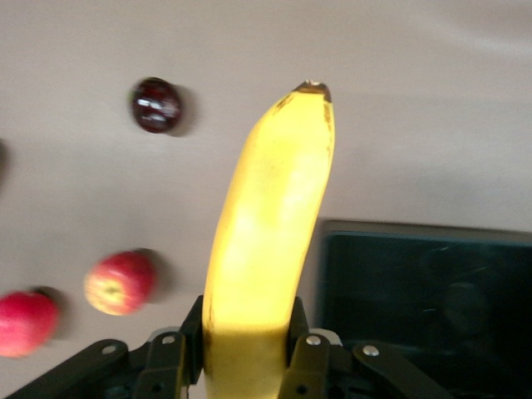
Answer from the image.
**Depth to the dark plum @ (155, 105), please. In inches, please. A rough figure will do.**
14

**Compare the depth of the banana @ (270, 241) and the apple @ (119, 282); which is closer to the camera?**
banana

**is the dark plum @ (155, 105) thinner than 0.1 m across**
yes

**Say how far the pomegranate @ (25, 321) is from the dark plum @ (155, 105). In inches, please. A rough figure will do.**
12

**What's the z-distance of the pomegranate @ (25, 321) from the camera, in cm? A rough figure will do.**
39

